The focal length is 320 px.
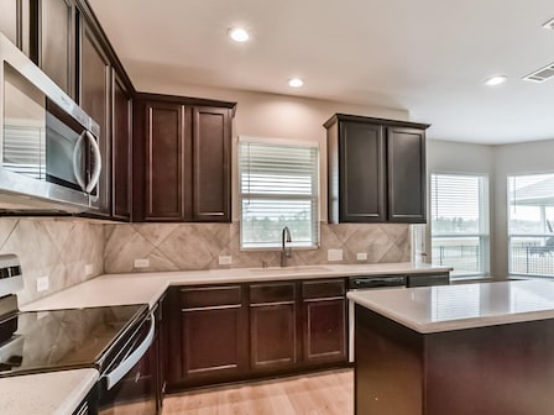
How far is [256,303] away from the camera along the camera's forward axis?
2.77 meters

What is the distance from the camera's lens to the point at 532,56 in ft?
8.99

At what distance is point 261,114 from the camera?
359 cm

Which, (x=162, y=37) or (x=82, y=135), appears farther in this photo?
(x=162, y=37)

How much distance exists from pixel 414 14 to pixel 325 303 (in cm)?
236

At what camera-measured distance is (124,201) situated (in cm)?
267

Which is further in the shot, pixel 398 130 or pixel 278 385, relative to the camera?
pixel 398 130

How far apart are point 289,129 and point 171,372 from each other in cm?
262

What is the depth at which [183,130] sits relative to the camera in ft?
10.0

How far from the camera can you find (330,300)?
293 centimetres

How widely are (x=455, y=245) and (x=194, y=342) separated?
182 inches

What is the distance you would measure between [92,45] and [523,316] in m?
2.75

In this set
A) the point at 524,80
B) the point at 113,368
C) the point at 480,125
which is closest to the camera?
the point at 113,368

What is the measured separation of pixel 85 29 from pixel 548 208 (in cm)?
647

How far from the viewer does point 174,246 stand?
3.27m

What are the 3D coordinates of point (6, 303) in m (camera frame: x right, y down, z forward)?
(-1.27, 0.46, 1.59)

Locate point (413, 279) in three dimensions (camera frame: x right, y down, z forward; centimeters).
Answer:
(138, 73, 313)

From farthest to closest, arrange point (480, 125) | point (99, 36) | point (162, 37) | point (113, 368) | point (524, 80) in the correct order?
1. point (480, 125)
2. point (524, 80)
3. point (162, 37)
4. point (99, 36)
5. point (113, 368)

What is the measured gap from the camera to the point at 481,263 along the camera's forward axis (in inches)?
213

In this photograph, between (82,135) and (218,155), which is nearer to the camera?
(82,135)

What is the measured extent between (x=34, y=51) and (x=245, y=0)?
1314mm

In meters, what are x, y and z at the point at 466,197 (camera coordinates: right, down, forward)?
(3.29, -0.17, 5.43)

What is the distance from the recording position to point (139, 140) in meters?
2.95
